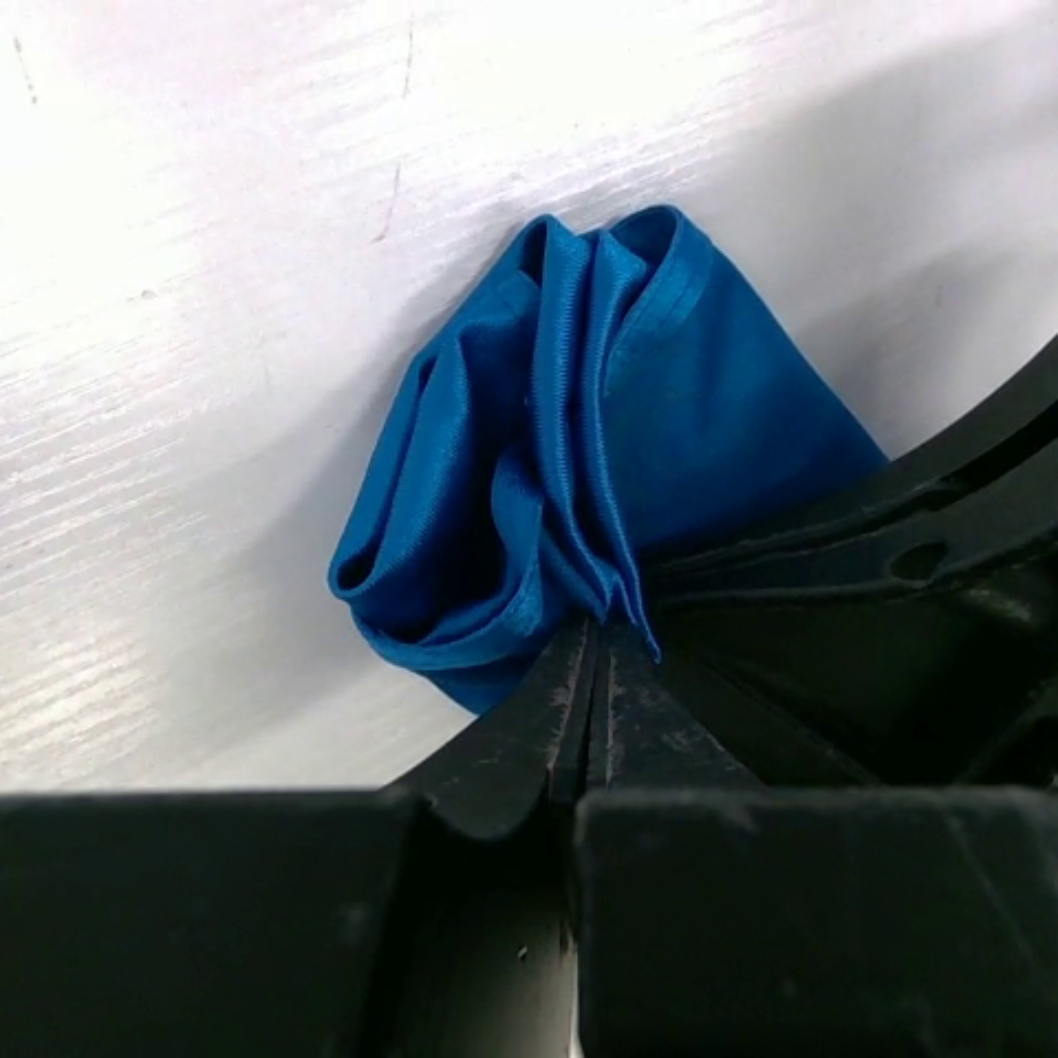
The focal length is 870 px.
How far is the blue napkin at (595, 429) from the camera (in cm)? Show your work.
Physical size ≈ 9.3 cm
Edges: (355, 620), (760, 300)
Size in pixels = √((760 - 355)² + (620 - 300)²) = 516 px
Depth = focal length × physical size / size in pixels = 870 × 9.3 / 516 = 15.7 cm
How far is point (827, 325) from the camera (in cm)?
18.0
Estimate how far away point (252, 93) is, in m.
0.13
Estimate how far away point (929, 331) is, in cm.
19.1
